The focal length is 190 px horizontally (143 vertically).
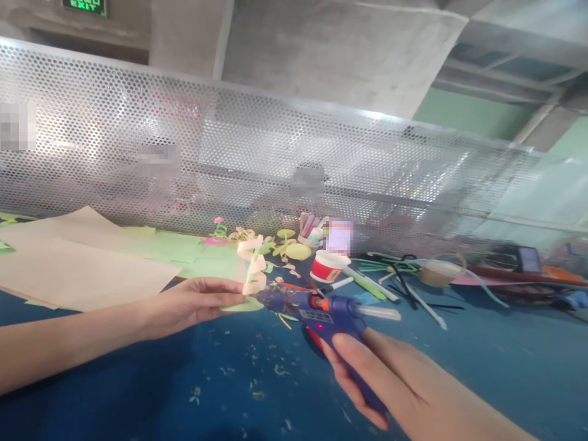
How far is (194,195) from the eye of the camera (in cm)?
114.9

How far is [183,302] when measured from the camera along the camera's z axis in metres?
0.181

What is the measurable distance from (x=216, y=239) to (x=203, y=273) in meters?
0.178

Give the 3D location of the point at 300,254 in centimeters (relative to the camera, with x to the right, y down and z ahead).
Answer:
(1.3, 11.6, 52.4)

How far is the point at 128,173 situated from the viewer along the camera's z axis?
3.444 ft

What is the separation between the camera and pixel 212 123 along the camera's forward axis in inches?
44.42

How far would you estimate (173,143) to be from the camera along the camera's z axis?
107.0 cm

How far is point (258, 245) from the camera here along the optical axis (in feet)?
0.819

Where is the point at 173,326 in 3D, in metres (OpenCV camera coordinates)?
(-0.127, 0.153, 0.180)

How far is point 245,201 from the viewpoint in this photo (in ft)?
4.205

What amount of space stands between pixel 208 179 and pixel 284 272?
1041 mm

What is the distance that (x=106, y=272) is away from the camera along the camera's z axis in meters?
0.253

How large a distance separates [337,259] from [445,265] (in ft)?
1.126

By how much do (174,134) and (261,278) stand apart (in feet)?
4.329

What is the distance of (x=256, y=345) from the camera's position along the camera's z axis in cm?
24.3

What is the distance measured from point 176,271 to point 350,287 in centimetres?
38.3

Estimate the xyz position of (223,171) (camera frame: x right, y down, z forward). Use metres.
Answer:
(-0.454, -0.431, 1.204)
